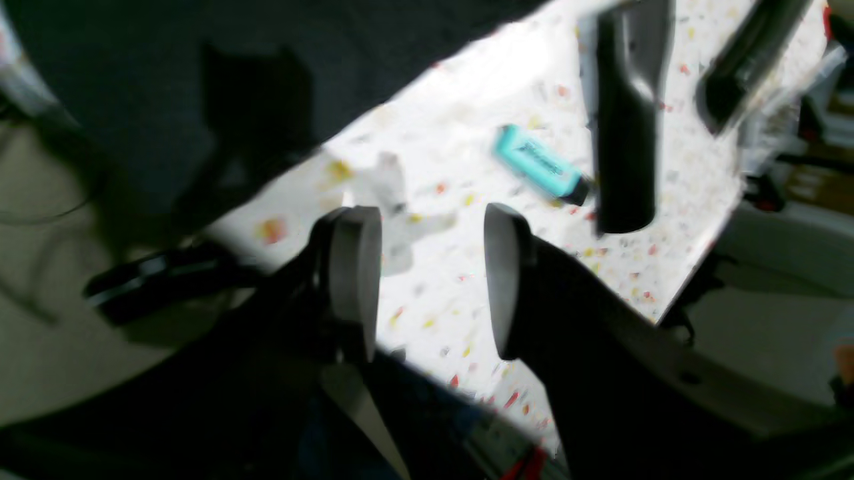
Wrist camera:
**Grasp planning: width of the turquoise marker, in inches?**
About 1.0 inches

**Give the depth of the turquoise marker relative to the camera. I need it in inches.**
About 9.7 inches

